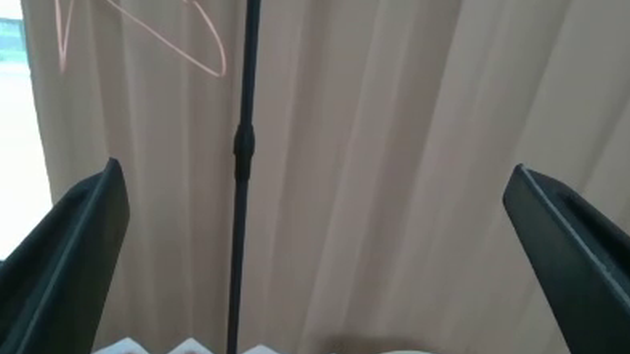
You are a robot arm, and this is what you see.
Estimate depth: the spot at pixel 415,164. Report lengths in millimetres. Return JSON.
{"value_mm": 1141}

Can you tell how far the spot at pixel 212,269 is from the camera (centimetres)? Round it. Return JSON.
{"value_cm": 132}

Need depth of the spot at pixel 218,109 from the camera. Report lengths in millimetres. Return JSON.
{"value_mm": 1063}

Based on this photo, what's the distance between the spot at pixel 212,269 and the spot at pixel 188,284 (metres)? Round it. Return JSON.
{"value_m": 0.10}

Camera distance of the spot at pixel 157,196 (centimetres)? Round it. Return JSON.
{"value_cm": 115}

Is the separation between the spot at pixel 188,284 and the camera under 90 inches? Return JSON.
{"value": true}

